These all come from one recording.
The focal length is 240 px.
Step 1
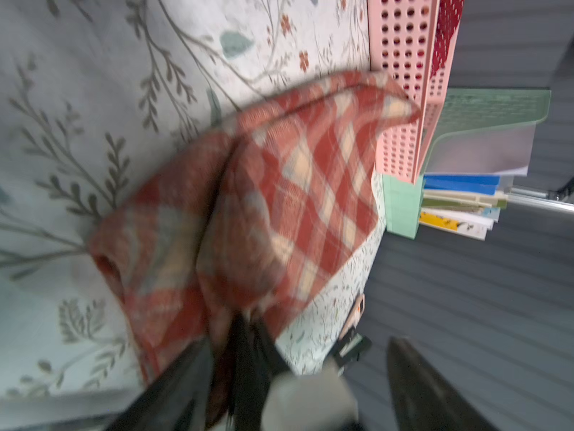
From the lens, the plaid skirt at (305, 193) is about 26 cm away.
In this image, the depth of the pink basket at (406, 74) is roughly 33 cm.
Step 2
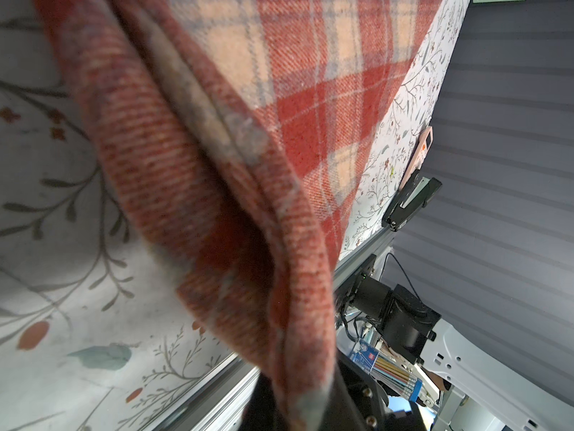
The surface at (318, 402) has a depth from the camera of 6 cm.
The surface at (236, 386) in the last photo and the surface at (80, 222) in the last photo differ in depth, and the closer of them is the surface at (80, 222) in the last photo.
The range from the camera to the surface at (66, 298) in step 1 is 12 cm.
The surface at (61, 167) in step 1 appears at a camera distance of 10 cm.
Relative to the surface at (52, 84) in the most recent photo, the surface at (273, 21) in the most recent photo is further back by 3 cm.
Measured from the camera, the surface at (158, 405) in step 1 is 7 cm away.
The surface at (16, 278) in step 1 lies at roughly 10 cm from the camera.
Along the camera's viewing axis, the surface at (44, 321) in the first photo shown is 11 cm out.
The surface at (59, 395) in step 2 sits 11 cm from the camera.
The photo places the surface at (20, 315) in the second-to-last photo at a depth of 11 cm.
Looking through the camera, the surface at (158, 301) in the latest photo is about 13 cm away.
